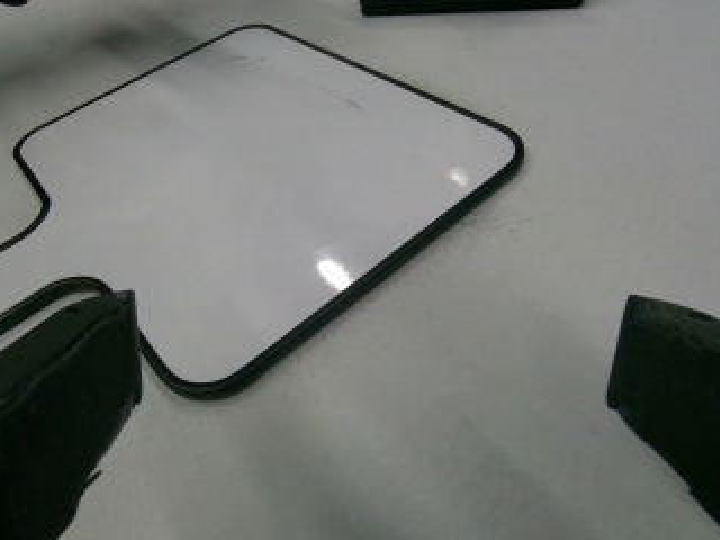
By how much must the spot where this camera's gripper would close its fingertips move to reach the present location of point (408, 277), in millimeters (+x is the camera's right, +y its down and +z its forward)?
(16, -4, 54)

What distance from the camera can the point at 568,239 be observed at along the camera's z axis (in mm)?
171

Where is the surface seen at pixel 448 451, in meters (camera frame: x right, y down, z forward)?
(0.023, 0.047, 0.130)

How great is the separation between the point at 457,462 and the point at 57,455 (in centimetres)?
9.5

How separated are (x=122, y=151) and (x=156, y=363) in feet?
0.408

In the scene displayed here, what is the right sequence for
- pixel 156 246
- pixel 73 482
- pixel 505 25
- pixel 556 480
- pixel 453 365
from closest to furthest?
pixel 73 482 < pixel 556 480 < pixel 453 365 < pixel 156 246 < pixel 505 25

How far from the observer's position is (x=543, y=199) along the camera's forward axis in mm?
184

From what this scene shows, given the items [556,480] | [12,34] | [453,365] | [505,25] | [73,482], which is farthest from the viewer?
[12,34]

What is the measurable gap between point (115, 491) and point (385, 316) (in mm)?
93

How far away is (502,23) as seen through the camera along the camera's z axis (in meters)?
0.270

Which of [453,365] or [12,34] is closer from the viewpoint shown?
[453,365]

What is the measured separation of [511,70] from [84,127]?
21.7 centimetres

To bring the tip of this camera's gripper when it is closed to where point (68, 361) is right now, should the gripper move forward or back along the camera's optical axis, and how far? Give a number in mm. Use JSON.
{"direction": "back", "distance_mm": 46}

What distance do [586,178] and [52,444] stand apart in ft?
0.612

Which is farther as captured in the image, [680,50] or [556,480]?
[680,50]

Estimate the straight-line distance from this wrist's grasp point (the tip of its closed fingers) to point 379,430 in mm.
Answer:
44

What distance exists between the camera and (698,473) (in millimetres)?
70

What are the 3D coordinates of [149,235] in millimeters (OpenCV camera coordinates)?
(-83, -14, 187)

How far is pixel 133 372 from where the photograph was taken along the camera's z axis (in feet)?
0.286

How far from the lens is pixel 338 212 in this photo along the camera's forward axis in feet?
0.603

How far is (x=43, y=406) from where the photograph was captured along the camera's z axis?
6.2 cm

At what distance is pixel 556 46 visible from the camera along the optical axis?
0.818ft

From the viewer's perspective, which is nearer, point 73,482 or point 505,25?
point 73,482

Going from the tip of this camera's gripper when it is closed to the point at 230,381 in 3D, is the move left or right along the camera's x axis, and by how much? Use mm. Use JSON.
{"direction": "left", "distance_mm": 39}

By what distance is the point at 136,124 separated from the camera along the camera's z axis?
0.782ft

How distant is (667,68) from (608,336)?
150 mm

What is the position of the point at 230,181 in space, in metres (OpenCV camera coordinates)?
(-0.055, -0.037, 0.202)
